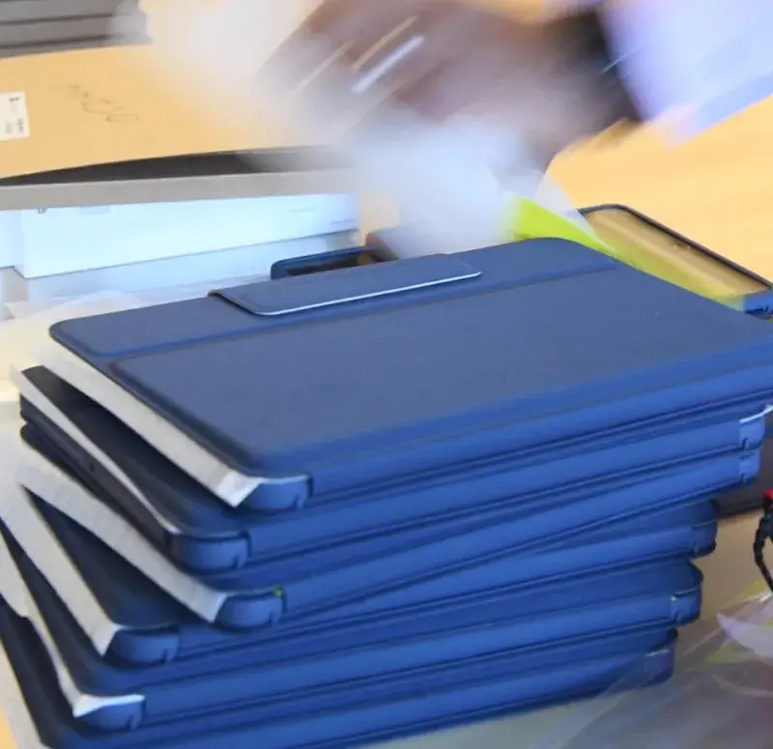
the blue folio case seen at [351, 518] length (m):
0.278
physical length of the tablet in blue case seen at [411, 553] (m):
0.277
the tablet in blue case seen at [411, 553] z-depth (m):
0.738
